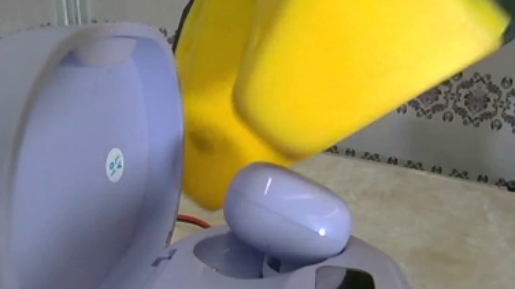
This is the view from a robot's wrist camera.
If the lilac earbud at (278,211) were pushed straight away from the hinged lid, which way would it move from the camera's view, left or right?

Right

Suppose an object were set at the exact midpoint of the lilac earbud at (278,211) and the hinged lid. Would it show up left of the lilac earbud at (278,211) in the image?

Yes

